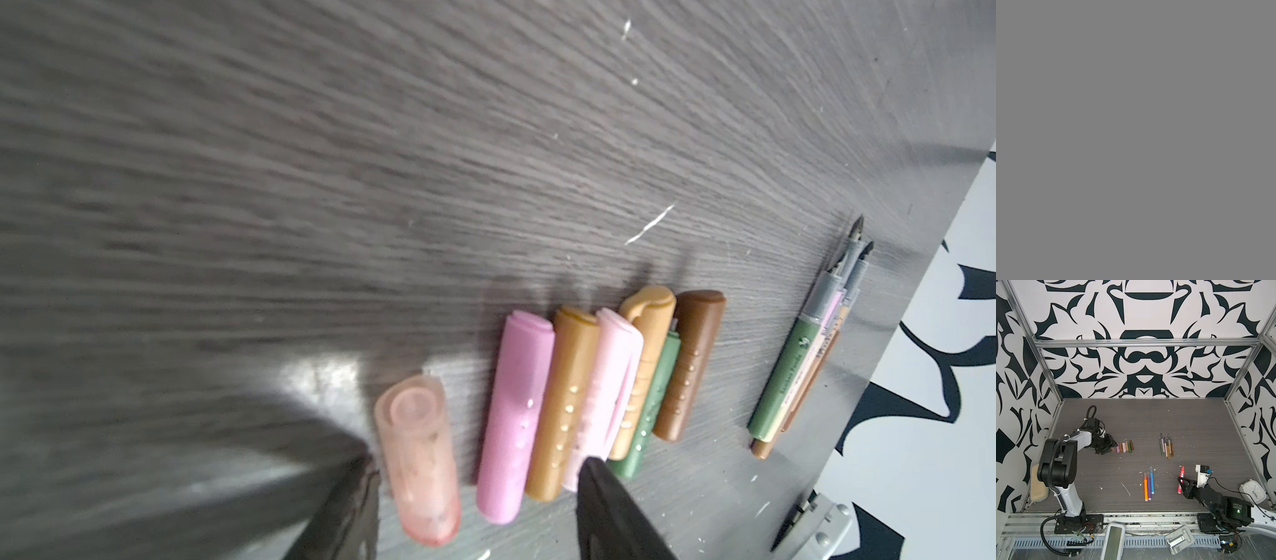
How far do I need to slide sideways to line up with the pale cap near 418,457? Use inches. Approximately 0.4 inches to the left.
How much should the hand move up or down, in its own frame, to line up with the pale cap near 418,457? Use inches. Roughly 0.4 inches up.
